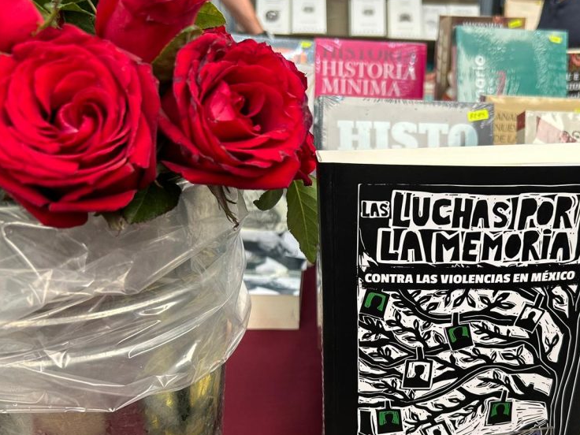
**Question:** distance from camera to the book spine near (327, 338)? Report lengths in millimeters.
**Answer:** The book spine near (327, 338) sits about 440 mm away.

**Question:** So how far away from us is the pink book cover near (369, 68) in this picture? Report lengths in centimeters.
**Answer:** Around 88.1 cm.

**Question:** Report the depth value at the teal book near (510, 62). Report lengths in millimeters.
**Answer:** I'd say 844 mm.

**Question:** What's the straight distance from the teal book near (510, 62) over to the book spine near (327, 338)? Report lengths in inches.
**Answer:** roughly 20.7 in

